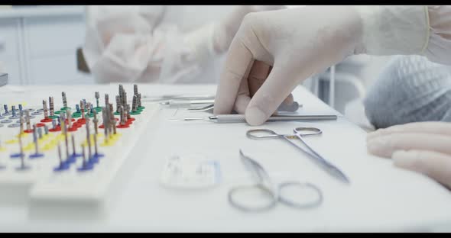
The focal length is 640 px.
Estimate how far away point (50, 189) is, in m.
0.434
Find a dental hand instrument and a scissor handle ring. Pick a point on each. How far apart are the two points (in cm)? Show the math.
Dental hand instrument: pixel (271, 119), depth ≈ 61.9 cm
Scissor handle ring: pixel (248, 208), depth ≈ 43.5 cm
Gap in the image plane ≈ 6.7 cm
Depth gap = 61.9 - 43.5 = 18.4 cm
Straight-line distance = √(gap in the image plane² + depth gap²) = √(6.7² + 18.4²) = 19.6 cm
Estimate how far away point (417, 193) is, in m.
0.458
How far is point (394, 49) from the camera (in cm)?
64.8
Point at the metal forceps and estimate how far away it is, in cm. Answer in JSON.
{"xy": [308, 152], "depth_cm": 52.4}
